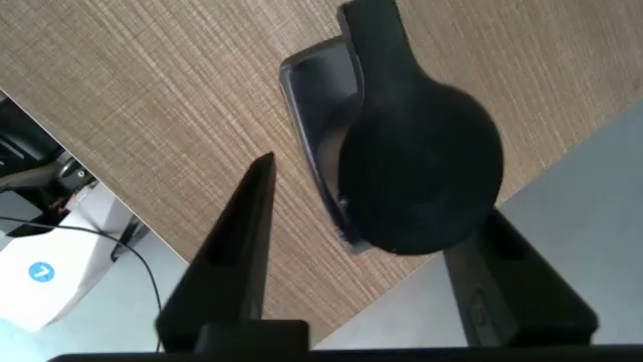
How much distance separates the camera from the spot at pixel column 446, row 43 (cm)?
19.2 centimetres
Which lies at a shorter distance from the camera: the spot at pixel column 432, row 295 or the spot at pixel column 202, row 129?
The spot at pixel column 202, row 129
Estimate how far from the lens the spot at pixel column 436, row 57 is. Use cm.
19.4 centimetres
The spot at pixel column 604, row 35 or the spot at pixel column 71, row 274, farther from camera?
The spot at pixel column 71, row 274
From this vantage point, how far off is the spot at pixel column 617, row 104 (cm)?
22.8 centimetres
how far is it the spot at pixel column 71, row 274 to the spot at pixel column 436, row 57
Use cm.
86.1 centimetres
